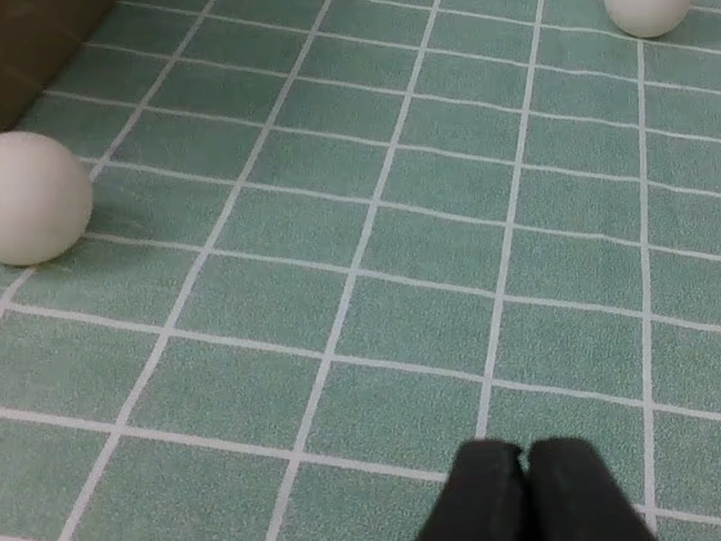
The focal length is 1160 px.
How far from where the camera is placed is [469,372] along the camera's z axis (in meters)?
0.348

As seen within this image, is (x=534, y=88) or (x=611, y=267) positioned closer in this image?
(x=611, y=267)

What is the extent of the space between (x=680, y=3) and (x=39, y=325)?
31.2 cm

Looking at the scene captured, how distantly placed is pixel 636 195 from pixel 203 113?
0.167 m

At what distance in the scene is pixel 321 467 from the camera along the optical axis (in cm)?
31.7

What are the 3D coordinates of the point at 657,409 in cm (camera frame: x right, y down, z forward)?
(8.8, 4.1, 34.0)

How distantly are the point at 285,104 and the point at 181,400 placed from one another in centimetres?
16.2

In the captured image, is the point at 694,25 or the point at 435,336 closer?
the point at 435,336

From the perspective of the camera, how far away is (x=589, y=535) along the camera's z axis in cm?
9.3

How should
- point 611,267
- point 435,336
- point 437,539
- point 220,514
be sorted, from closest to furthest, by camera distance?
point 437,539 < point 220,514 < point 435,336 < point 611,267

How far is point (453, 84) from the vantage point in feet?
1.571

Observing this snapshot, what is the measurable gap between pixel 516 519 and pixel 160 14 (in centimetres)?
44.0

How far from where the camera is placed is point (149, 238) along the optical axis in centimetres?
38.8

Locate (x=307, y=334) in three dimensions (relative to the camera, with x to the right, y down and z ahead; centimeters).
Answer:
(-1.6, 1.9, 35.6)

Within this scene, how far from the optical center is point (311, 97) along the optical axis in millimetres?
464

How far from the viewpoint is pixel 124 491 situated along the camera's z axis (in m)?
0.308

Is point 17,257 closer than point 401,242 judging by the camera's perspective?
Yes

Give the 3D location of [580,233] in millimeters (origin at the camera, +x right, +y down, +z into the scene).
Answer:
(77, -13, 405)

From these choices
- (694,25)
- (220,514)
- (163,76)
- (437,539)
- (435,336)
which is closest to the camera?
(437,539)

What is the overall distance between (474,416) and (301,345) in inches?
2.26

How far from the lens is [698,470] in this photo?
321 millimetres

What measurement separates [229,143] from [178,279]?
0.260 ft

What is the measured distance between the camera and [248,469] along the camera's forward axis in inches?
12.43
